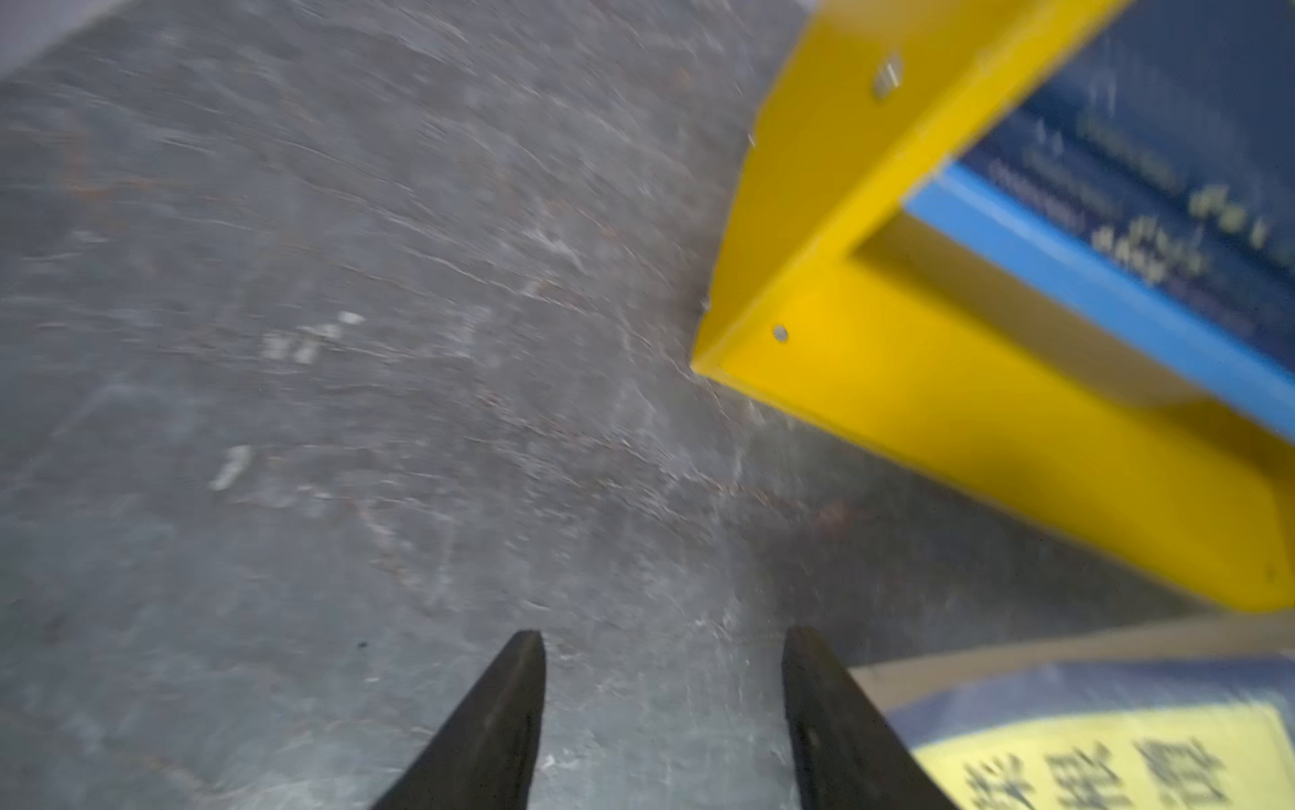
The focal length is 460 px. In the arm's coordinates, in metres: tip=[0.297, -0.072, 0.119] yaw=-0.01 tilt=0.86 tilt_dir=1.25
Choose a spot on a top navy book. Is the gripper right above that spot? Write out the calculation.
Top navy book: at (1175, 94)
Going straight down, the gripper lands at: (565, 616)
Error right in the picture ≈ 0.098 m
Error up in the picture ≈ 0.107 m
Picture right, in the arm's axes = (cos(yaw), sin(yaw)) = (cos(-0.01), sin(-0.01)) = (1.000, -0.010)
Picture up, in the arm's axes = (-sin(yaw), cos(yaw)) = (0.010, 1.000)
Move = error right × picture right + error up × picture up = 0.098 × (1.000, -0.010) + 0.107 × (0.010, 1.000) = (0.099, 0.106) m
Target = tip + move = (0.297, -0.072) + (0.099, 0.106) = (0.396, 0.034) m
Length of the move = √(0.099² + 0.106²) = 0.145 m
Lined up (within 0.02 m)? 0.145 ≥ 0.02, so no
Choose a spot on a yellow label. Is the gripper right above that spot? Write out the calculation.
Yellow label: at (1108, 763)
Going straight down, the gripper lands at: (565, 616)
Error right in the picture ≈ 0.133 m
Error up in the picture ≈ -0.032 m
Picture right, in the arm's axes = (cos(yaw), sin(yaw)) = (cos(-0.01), sin(-0.01)) = (1.000, -0.010)
Picture up, in the arm's axes = (-sin(yaw), cos(yaw)) = (0.010, 1.000)
Move = error right × picture right + error up × picture up = 0.133 × (1.000, -0.010) + (-0.032) × (0.010, 1.000) = (0.133, -0.033) m
Target = tip + move = (0.297, -0.072) + (0.133, -0.033) = (0.430, -0.105) m
Length of the move = √(0.133² + (-0.033)²) = 0.137 m
Lined up (within 0.02 m)? 0.137 ≥ 0.02, so no
